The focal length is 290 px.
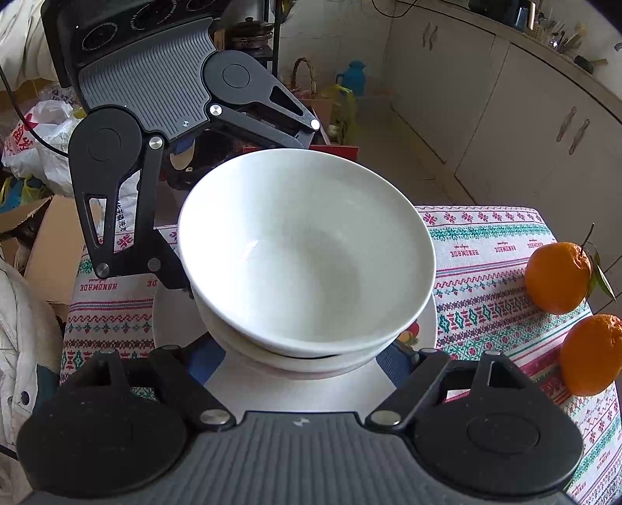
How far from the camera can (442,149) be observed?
115.1cm

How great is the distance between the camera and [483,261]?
0.866ft

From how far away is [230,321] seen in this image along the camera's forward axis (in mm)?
80

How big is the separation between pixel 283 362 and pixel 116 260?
0.096 meters

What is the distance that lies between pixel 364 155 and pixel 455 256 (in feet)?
3.819

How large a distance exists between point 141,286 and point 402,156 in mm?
1410

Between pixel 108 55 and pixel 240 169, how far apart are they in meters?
0.095

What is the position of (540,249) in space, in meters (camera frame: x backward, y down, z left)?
(-0.226, -0.018, -0.250)

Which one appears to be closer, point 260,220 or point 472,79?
point 260,220

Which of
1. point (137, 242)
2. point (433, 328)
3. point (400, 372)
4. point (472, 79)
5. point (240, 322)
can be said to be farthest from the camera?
point (472, 79)

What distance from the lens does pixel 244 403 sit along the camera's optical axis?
0.513 ft

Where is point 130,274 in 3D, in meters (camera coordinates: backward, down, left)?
(-0.127, 0.004, 0.086)

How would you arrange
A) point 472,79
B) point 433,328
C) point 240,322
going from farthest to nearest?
point 472,79, point 433,328, point 240,322

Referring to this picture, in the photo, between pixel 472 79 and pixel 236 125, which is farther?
pixel 472 79

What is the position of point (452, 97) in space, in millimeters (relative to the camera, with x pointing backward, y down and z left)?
(-980, -738, -662)

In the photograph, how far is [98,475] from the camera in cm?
3.1

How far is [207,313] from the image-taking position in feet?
0.314

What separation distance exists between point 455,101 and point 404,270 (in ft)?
4.176

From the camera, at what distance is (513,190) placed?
2.685ft

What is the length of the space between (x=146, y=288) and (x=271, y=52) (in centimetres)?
129.6

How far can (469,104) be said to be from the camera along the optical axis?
0.903 m

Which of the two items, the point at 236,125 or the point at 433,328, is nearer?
the point at 236,125

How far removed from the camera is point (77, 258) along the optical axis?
52.3 centimetres
